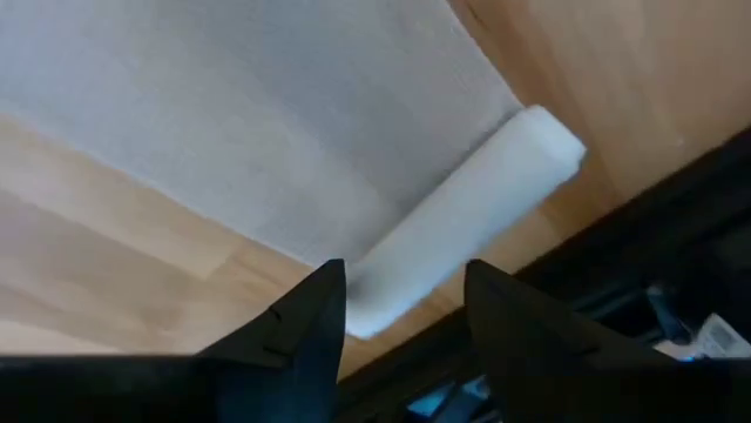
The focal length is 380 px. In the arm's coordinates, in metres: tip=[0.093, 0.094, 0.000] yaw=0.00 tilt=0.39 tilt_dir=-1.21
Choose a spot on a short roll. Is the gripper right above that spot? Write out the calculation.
Short roll: at (471, 217)
Where the gripper would land: (411, 273)
Offset right in the image ≈ 0.016 m
Offset up in the image ≈ 0.017 m
Image right, in the arm's axes = (cos(yaw), sin(yaw)) = (cos(0.00), sin(0.00)) = (1.000, 0.000)
Image up, in the arm's axes = (-sin(yaw), cos(yaw)) = (0.000, 1.000)
Move = offset right × image right + offset up × image up = 0.016 × (1.000, 0.000) + 0.017 × (0.000, 1.000) = (0.016, 0.017) m
Target = tip + move = (0.093, 0.094) + (0.016, 0.017) = (0.109, 0.111) m
Distance to move = √(0.016² + 0.017²) = 0.023 m
Lined up (within 0.02 m)? 0.023 ≥ 0.02, so no
